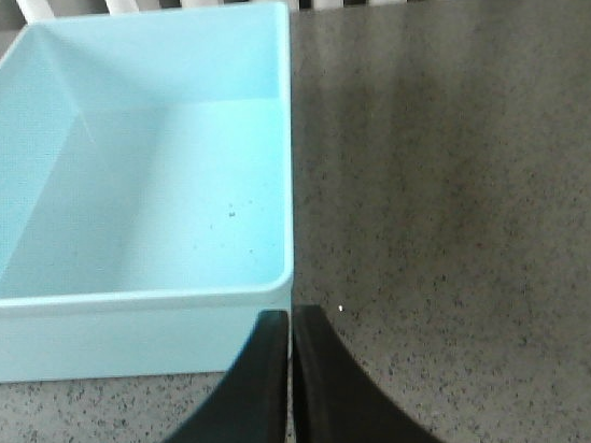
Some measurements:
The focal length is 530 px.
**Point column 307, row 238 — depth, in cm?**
About 41.1 centimeters

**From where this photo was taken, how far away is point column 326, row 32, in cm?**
About 62.3 centimeters

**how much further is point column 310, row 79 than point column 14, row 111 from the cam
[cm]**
About 11.8 centimeters

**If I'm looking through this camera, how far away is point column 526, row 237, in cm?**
About 39.3 centimeters

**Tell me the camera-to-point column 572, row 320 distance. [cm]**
About 34.5 centimeters

